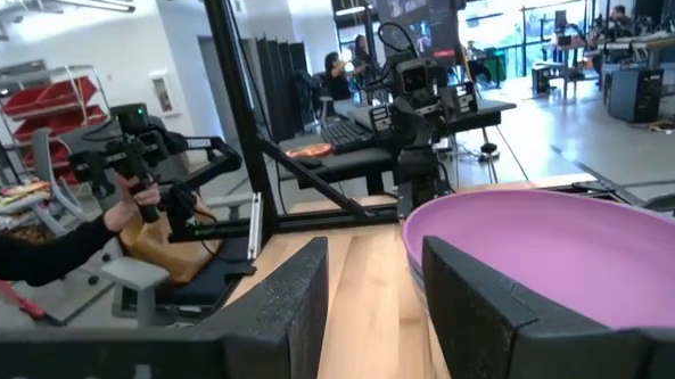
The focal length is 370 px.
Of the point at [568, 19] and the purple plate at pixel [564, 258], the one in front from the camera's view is the purple plate at pixel [564, 258].
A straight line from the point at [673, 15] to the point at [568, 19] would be 1.1 meters long.
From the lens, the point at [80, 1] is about 4.5 meters away.
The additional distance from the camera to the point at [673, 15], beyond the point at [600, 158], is 0.9 meters.
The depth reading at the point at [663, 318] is 0.2 meters.
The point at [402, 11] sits 1.3 meters from the camera.
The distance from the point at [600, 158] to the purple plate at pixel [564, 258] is 3.5 meters.
